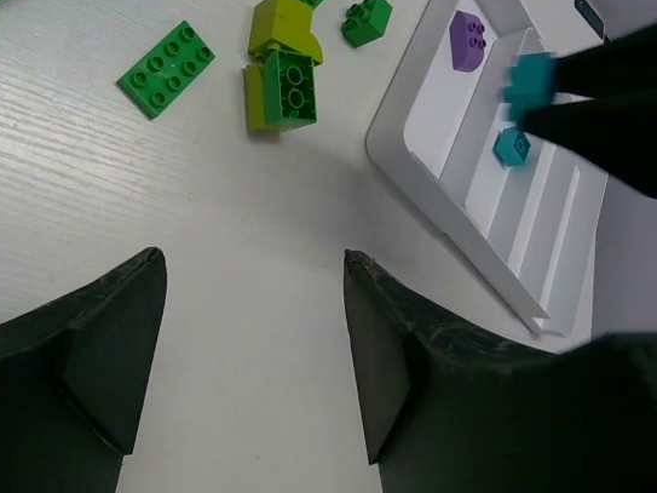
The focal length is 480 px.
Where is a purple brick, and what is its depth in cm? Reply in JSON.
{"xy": [467, 39], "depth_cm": 48.7}
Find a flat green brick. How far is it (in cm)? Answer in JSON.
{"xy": [167, 69], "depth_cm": 30.3}
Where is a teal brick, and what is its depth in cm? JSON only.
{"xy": [512, 145], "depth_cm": 51.9}
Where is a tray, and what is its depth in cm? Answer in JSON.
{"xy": [413, 172], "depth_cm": 40.6}
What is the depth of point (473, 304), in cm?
50.2
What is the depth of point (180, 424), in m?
0.305
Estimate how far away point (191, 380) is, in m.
0.311
